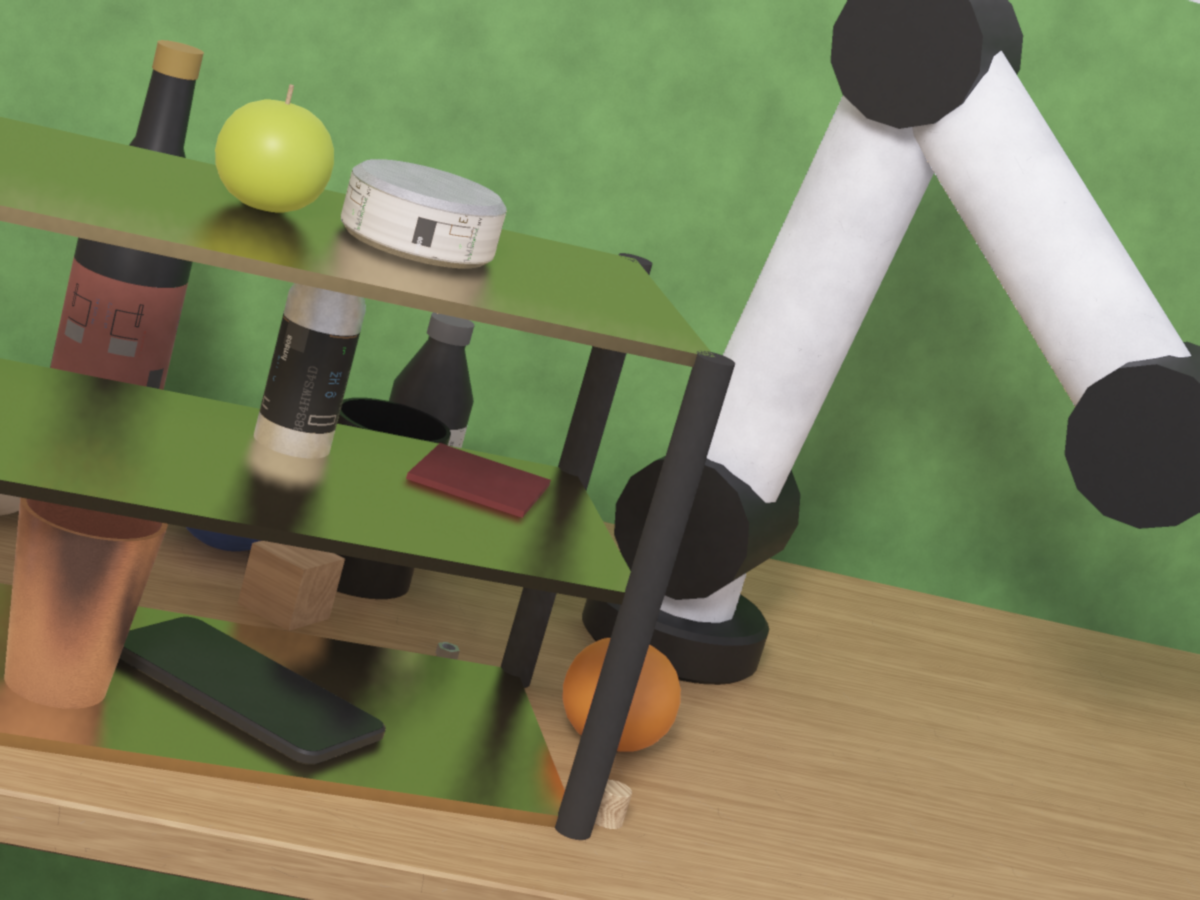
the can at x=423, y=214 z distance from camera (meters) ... 1.20
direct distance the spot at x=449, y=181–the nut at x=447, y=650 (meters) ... 0.33
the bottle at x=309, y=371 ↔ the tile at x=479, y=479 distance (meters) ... 0.12
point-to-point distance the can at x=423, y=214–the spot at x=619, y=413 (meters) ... 0.70
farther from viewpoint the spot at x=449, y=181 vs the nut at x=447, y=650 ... nut at x=447, y=650
